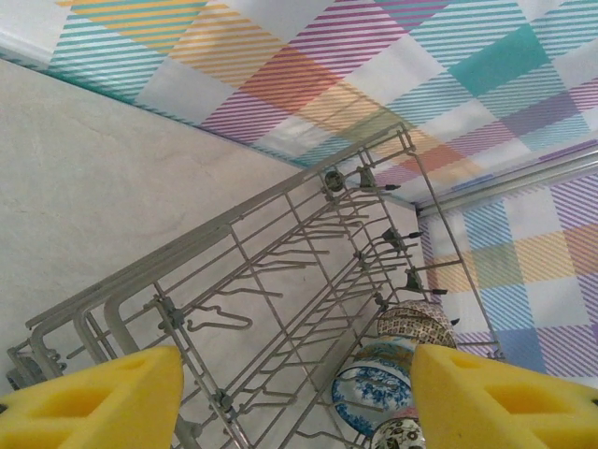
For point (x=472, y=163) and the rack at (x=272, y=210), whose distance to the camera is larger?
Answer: Point (x=472, y=163), I'd say.
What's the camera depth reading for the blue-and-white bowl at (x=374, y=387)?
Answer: The camera is 464 mm from the blue-and-white bowl at (x=374, y=387).
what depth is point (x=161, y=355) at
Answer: 82 mm from the camera.
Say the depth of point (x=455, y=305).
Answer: 825 mm.
